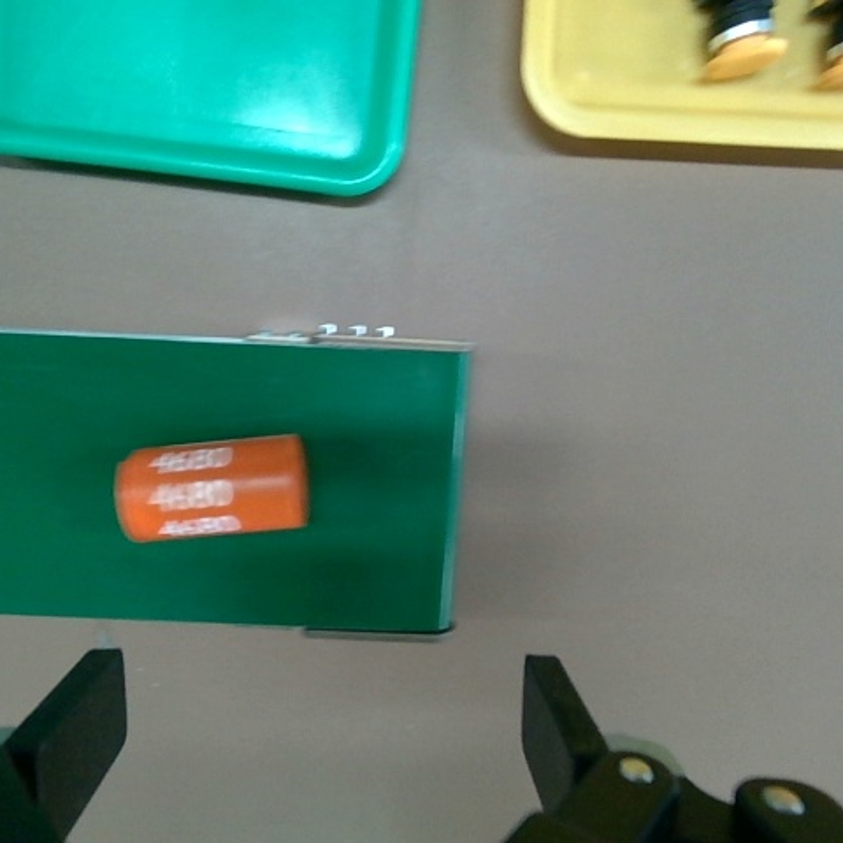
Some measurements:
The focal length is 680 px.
To reach the green tray at (9,429), which way would the cylinder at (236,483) need to slide across the image, right or left?
Answer: left
Is the cylinder too wide for the fingers, given they open to 2 centimeters? Write 1 for yes and 0 for no.
Answer: 1
